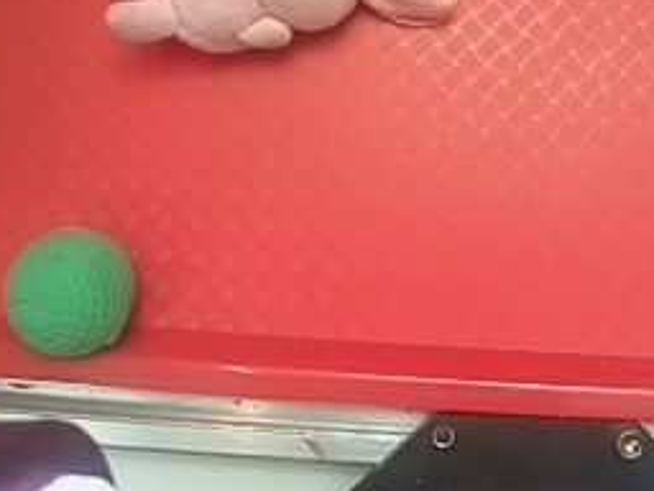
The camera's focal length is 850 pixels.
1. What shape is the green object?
Round, like a ball
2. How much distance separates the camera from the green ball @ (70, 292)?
10.7 inches
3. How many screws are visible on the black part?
Two
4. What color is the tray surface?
Red
